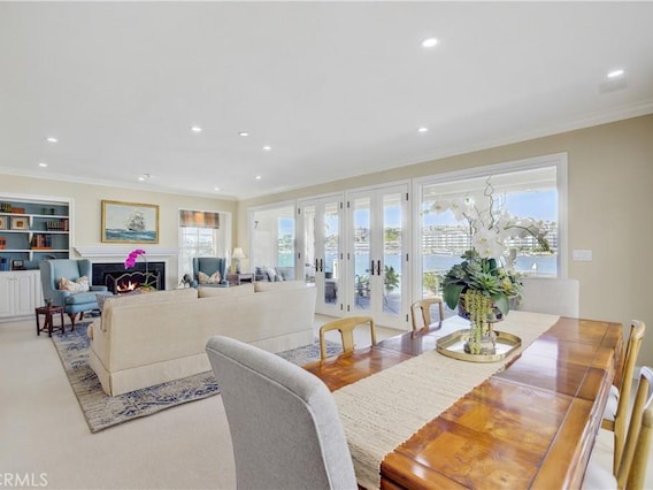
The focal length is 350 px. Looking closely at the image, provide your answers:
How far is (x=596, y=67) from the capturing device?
2566mm

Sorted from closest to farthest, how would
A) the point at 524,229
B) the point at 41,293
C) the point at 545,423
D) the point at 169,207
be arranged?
the point at 545,423 < the point at 524,229 < the point at 41,293 < the point at 169,207

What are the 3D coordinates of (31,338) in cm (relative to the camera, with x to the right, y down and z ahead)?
(-384, 122, 438)

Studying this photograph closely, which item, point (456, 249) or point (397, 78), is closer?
point (397, 78)

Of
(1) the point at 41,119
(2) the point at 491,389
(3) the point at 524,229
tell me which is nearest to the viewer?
(2) the point at 491,389

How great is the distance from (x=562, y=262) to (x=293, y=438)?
13.0 feet

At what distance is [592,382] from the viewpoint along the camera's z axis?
50.6 inches

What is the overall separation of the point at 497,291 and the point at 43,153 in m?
5.76

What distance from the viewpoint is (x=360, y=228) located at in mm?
5790

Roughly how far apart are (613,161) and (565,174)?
0.40m

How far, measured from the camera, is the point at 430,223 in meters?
4.92

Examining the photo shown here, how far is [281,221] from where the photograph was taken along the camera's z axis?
748 centimetres

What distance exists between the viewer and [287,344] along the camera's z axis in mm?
3978

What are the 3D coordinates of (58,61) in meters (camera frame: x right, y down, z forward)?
(-1.89, -1.29, 2.38)

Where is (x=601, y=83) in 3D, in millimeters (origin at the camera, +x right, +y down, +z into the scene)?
(2188, -1286, 2821)

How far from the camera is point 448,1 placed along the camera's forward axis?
1.87 meters

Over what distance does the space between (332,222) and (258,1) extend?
14.8ft

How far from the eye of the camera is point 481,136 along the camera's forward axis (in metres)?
4.08

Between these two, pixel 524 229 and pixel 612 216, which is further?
pixel 612 216

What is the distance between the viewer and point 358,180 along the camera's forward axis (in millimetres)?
5820

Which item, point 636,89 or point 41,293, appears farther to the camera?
point 41,293

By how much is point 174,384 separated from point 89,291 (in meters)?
3.22

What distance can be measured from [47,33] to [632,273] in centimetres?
502
